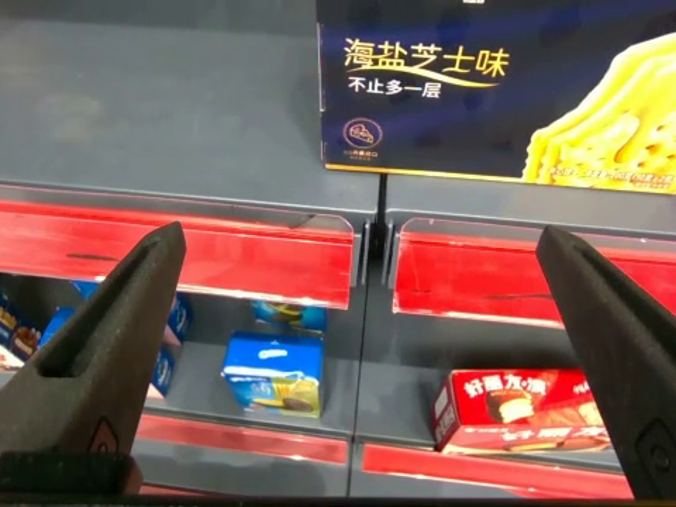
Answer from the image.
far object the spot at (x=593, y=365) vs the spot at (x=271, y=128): the spot at (x=271, y=128)
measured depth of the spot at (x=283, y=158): 0.222 meters
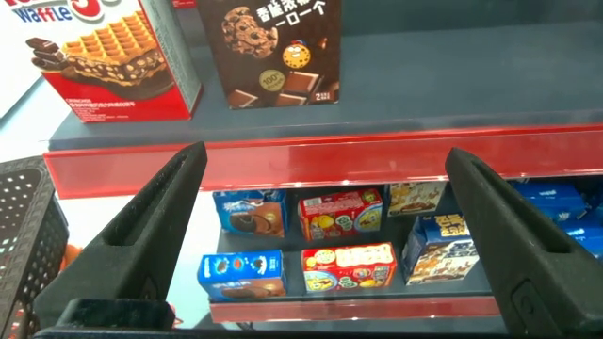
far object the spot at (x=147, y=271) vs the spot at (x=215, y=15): the spot at (x=215, y=15)
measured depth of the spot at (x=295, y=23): 0.187 meters
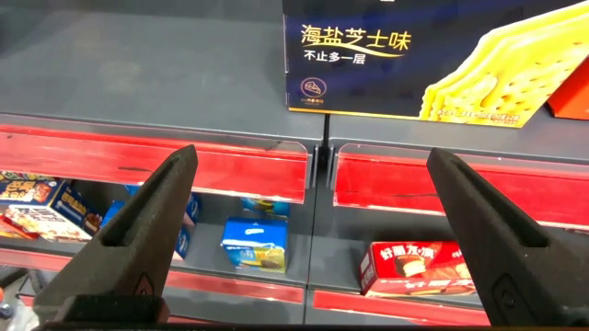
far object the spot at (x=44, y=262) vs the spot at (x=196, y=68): the spot at (x=44, y=262)
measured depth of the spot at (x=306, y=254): 0.557 meters
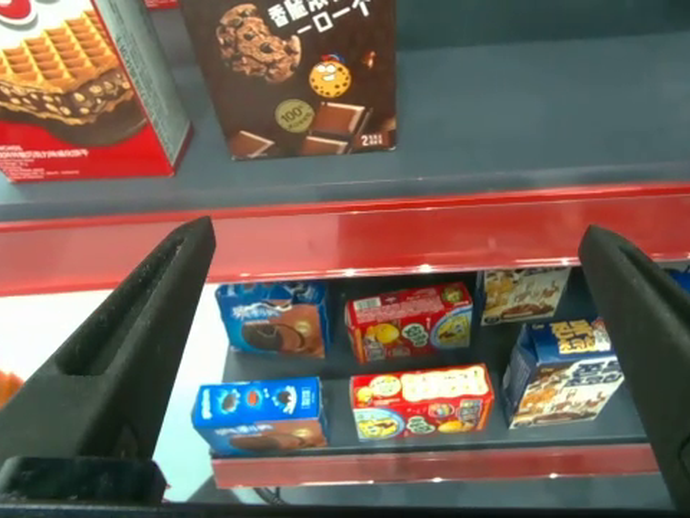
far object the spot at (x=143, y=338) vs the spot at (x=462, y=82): the spot at (x=462, y=82)
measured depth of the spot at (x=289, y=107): 0.217 meters
